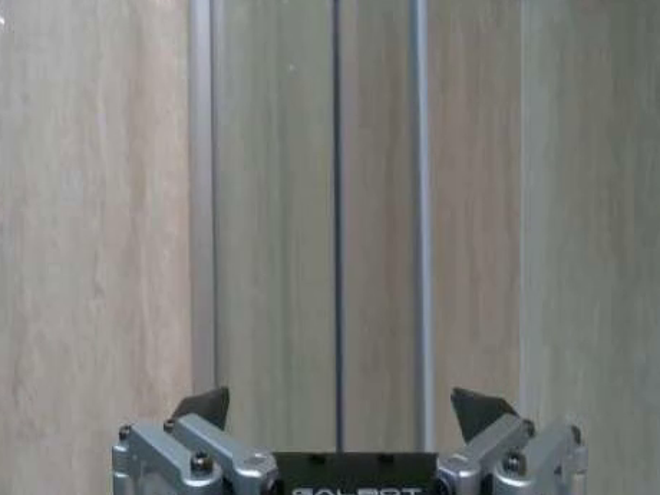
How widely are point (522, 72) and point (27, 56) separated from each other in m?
1.091

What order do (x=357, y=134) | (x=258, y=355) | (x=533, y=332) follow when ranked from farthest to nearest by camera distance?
(x=533, y=332) → (x=357, y=134) → (x=258, y=355)

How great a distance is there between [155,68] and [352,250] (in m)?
0.442

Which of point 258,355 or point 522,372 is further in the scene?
point 522,372

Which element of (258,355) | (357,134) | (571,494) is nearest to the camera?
(571,494)

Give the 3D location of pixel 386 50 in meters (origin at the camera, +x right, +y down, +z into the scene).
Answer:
(0.118, -0.311, 0.988)

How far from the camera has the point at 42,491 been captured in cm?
65.7

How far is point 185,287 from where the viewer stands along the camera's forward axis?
0.760 m

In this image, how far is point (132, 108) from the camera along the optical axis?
0.713 m

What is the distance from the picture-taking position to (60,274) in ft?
2.181

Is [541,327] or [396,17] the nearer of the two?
[396,17]

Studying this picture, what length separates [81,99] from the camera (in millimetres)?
674

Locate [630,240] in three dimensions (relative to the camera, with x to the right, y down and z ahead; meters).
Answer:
(0.634, -0.011, 1.000)

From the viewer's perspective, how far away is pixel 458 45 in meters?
1.100

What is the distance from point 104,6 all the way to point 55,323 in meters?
0.360

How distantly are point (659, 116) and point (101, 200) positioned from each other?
1058 mm

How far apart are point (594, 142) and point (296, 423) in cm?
80.6

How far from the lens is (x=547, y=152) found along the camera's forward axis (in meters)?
1.154

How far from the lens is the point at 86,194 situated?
68.1 centimetres

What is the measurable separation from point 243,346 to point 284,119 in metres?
0.315

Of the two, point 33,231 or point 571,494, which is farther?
point 33,231

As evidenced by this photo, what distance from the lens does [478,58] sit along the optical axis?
3.727ft

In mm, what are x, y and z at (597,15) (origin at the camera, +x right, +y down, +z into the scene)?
(601, -392, 1062)
